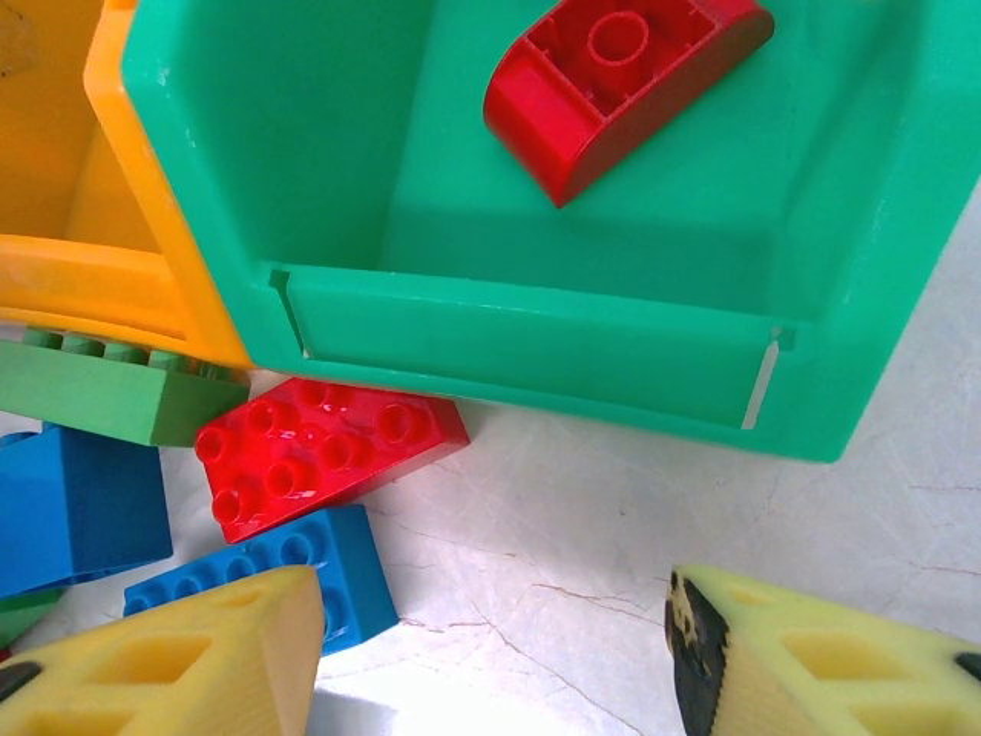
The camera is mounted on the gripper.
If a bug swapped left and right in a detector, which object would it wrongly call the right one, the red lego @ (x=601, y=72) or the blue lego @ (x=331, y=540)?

the blue lego

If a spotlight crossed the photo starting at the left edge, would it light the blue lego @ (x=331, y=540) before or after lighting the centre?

before

